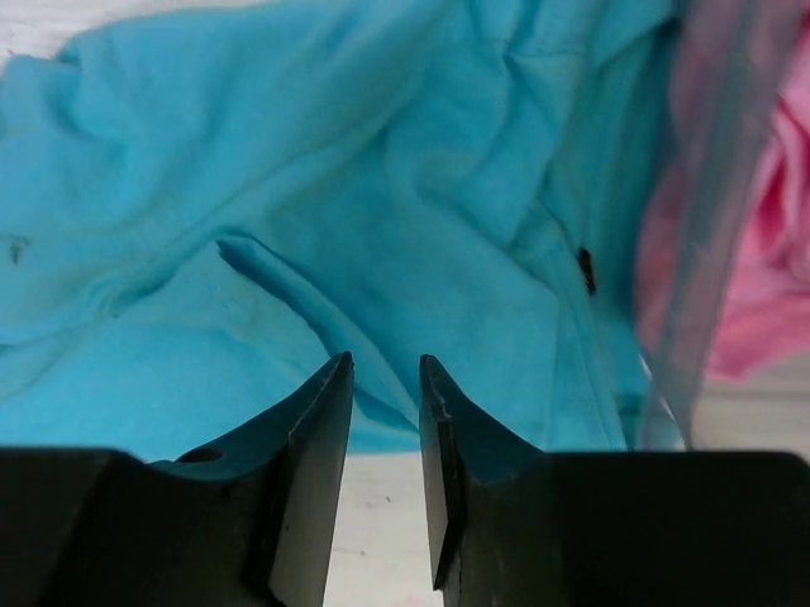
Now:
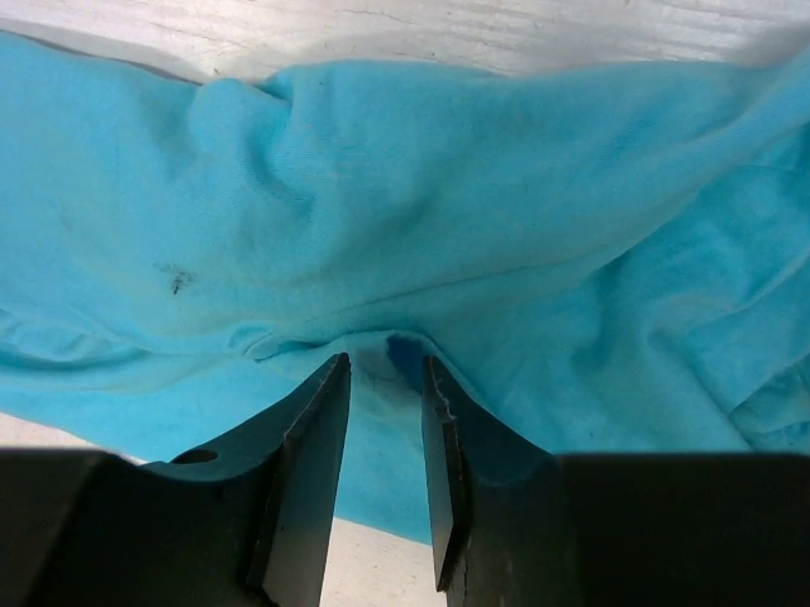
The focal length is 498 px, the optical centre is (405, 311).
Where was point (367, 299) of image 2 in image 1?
[194, 221]
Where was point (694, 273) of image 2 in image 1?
[442, 142]
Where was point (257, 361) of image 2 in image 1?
[116, 316]
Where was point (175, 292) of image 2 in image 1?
[15, 260]
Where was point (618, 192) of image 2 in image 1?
[356, 79]
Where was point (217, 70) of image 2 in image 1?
[10, 50]
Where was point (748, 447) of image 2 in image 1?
[524, 273]
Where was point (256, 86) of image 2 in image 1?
[47, 57]
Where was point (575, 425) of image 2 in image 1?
[397, 296]
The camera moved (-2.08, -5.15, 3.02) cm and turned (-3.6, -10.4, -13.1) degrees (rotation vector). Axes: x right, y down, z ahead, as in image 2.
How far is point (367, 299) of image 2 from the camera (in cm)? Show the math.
Same point in image 1: (194, 221)
Lens distortion: small
With the camera's turn undone = (194, 221) rotated by (3.6, 10.4, 13.1) degrees = (319, 160)
Shift in y = 160 - 299 = -139 px
Pixels from centre = 160 - 311 = -151 px
Depth = (focal length × move down - pixels from centre × move ahead) / shift = (498 × (-5.15) - (-151) × 3.02) / (-139) = (-2564.7 - (-456.02)) / (-139) = -2108.68 / (-139) = 15.2 cm
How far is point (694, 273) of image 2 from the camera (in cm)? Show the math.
Same point in image 1: (442, 142)
Lens distortion: small
With the camera's turn undone = (442, 142) rotated by (3.6, 10.4, 13.1) degrees = (581, 124)
Shift in y = 124 - 273 = -149 px
Pixels from centre = 124 - 311 = -187 px
Depth = (focal length × move down - pixels from centre × move ahead) / shift = (498 × (-5.15) - (-187) × 3.02) / (-149) = (-2564.7 - (-564.74)) / (-149) = -1999.96 / (-149) = 13.4 cm
